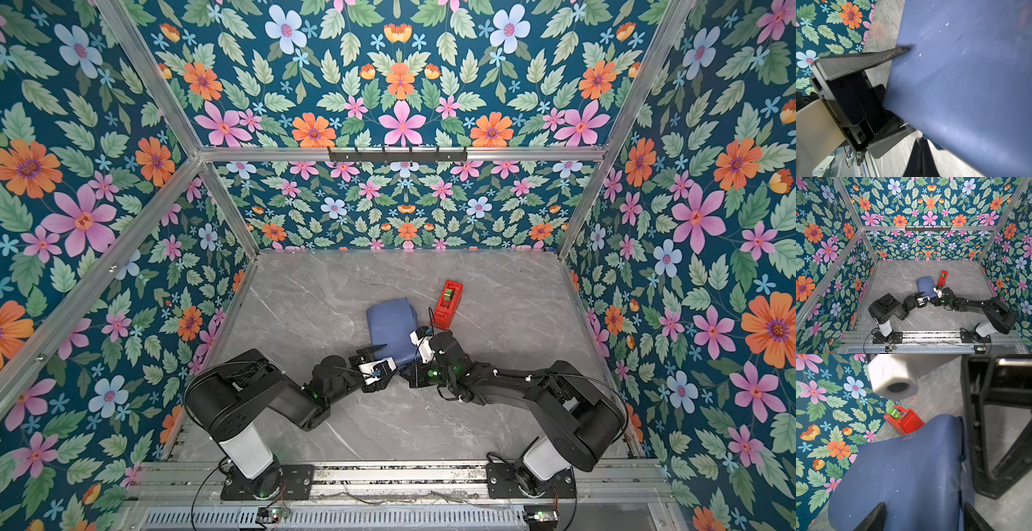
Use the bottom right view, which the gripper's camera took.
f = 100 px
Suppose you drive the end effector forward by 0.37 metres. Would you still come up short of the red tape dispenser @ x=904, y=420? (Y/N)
N
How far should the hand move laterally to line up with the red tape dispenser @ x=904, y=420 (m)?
left: 0.044 metres
